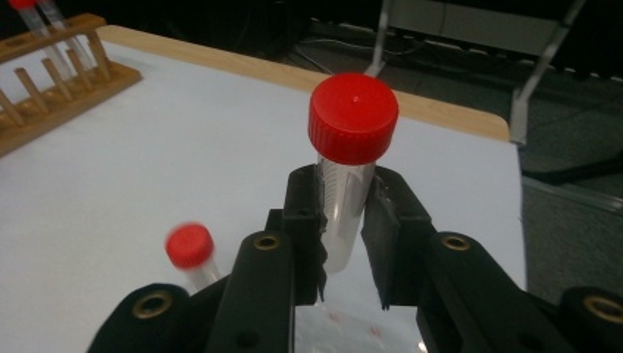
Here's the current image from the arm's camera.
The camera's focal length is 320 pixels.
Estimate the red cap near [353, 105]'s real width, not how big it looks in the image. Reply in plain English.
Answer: Probably around 1.6 centimetres.
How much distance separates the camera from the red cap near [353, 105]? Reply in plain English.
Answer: Around 5.9 centimetres.
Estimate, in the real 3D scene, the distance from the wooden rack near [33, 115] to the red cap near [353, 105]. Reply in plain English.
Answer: About 48.7 centimetres.
